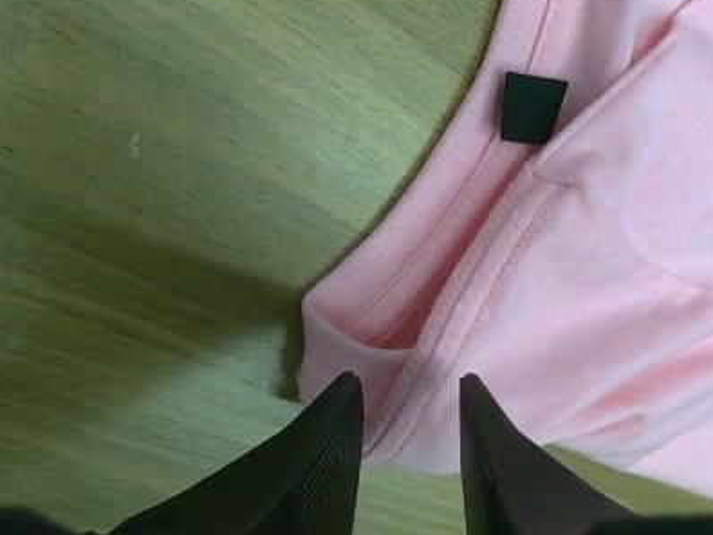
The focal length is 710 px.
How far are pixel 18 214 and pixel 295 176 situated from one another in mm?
53

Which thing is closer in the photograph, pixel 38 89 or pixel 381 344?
pixel 38 89

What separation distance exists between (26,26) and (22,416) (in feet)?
0.24

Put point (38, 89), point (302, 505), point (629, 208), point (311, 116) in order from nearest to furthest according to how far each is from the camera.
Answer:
point (302, 505), point (38, 89), point (311, 116), point (629, 208)

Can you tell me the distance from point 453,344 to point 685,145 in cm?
8.3

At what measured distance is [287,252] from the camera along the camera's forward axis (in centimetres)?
15.9

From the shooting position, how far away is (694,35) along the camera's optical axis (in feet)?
0.57

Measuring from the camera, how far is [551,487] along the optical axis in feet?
0.27

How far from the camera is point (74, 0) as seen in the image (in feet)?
0.43

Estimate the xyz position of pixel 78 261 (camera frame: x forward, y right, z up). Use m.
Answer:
(0.143, -0.053, 0.001)

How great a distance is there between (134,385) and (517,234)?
0.09 metres

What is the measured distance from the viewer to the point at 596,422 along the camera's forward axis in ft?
0.66

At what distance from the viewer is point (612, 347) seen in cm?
19.4

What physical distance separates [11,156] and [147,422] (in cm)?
6.1

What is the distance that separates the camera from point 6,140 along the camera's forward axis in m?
0.13

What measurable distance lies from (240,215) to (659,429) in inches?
6.02

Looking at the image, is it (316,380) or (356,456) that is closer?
(356,456)

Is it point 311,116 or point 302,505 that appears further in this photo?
point 311,116

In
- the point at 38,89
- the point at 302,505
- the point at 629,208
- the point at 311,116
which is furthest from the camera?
the point at 629,208

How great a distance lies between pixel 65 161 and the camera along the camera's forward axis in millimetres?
137

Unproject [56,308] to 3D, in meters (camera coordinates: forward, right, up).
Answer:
(0.144, -0.058, -0.008)

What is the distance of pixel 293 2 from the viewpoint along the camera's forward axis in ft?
0.47

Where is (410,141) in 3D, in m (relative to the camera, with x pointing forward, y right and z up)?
(0.163, 0.013, 0.029)
